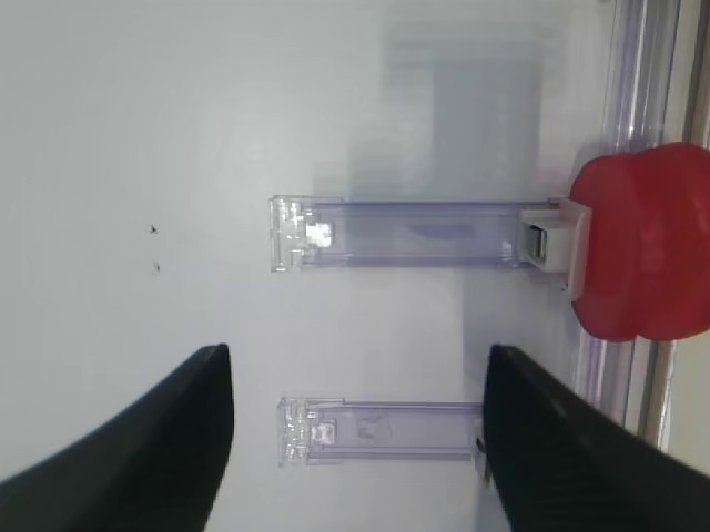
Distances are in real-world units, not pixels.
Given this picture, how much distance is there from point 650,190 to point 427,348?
0.140m

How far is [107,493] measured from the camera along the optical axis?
0.214 feet

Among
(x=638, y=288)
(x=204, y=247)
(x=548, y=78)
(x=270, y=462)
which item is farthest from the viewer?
(x=270, y=462)

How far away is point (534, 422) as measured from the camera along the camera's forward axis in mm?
91

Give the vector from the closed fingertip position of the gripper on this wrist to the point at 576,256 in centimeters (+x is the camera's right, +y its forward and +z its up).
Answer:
(9.3, 11.2, 2.1)

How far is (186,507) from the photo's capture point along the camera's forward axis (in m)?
0.092

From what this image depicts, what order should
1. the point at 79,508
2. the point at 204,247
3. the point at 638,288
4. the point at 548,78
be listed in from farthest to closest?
1. the point at 204,247
2. the point at 548,78
3. the point at 638,288
4. the point at 79,508

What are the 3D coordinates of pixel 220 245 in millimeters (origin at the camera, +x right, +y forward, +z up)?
(-71, 285, -2)

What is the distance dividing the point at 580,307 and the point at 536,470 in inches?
6.65

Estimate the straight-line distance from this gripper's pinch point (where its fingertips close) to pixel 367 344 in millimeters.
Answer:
178

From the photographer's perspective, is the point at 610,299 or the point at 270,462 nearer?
the point at 610,299

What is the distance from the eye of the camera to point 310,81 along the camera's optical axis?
26.6cm

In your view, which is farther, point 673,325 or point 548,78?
point 548,78

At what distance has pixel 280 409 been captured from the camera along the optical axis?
0.306 metres

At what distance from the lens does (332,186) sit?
0.277 metres

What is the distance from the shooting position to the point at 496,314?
0.957 feet

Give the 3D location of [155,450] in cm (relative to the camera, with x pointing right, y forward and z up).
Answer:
(-2.9, 7.9, -3.0)

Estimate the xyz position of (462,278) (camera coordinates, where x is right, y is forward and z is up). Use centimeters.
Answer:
(5.6, 28.7, -2.0)

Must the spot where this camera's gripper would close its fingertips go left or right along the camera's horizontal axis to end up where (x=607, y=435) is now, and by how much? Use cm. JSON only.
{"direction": "right", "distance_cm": 3.6}

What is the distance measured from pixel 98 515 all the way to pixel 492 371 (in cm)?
7.6

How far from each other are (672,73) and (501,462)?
0.751 feet

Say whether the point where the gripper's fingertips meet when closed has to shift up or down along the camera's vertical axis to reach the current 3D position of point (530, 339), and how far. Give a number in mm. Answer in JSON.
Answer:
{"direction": "down", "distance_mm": 25}

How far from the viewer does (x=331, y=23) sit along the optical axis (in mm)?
260

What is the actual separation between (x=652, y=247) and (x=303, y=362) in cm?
18.1

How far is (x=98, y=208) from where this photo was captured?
282mm

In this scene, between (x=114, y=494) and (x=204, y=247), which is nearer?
(x=114, y=494)

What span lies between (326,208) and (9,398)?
0.209 metres
